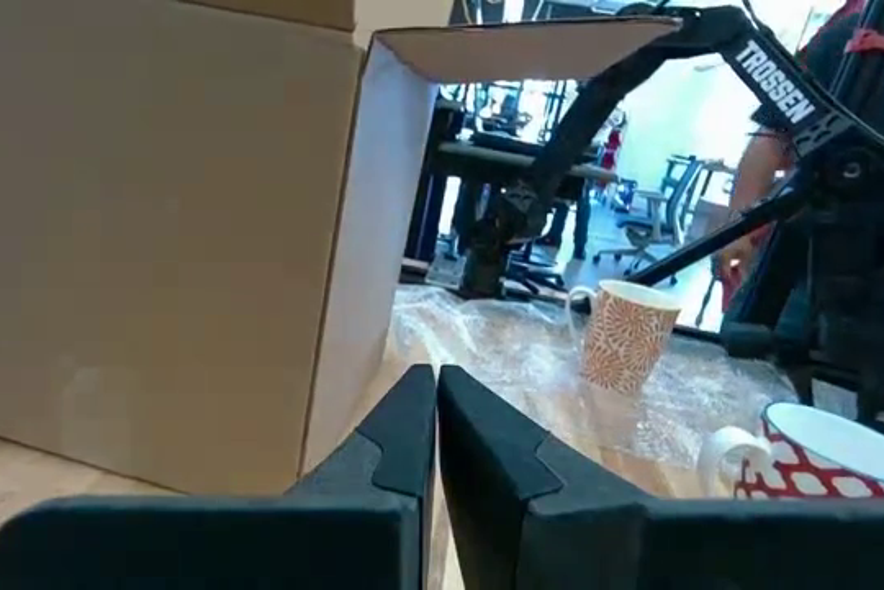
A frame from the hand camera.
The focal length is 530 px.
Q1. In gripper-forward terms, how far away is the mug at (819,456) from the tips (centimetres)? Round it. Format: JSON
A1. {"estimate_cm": 17}

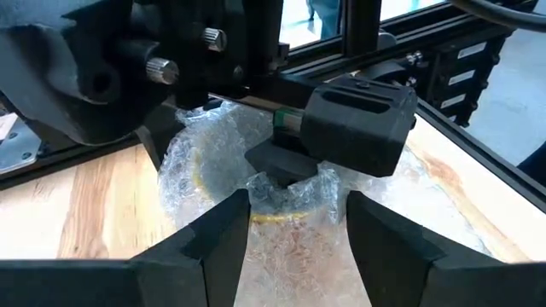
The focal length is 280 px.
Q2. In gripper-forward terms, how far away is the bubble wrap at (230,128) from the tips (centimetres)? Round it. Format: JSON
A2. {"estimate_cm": 4}

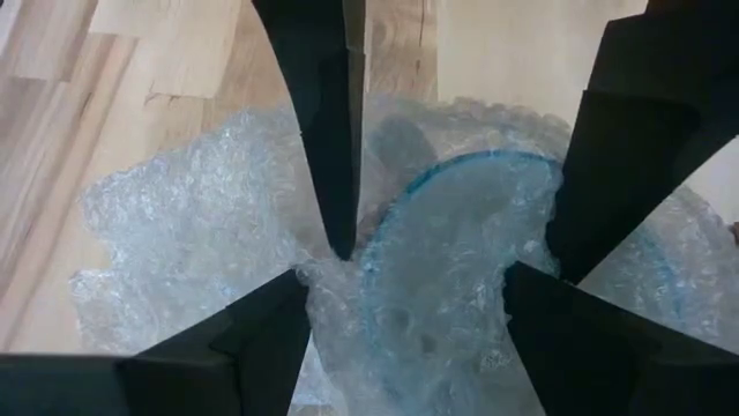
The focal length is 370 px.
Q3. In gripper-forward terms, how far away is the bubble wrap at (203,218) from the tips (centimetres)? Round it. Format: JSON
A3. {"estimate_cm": 8}

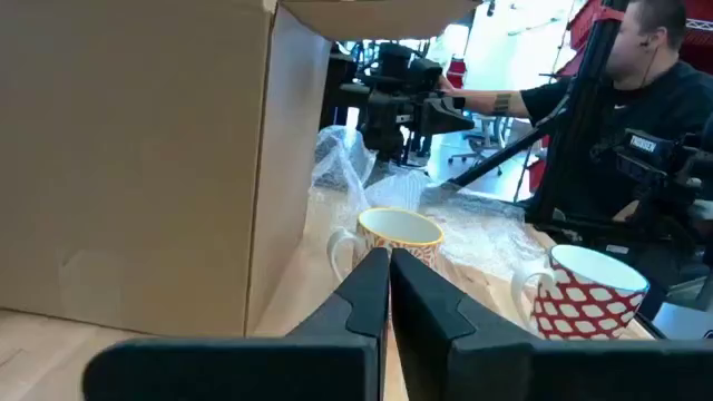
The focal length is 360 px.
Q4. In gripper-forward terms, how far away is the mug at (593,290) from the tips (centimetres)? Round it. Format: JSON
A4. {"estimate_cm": 19}

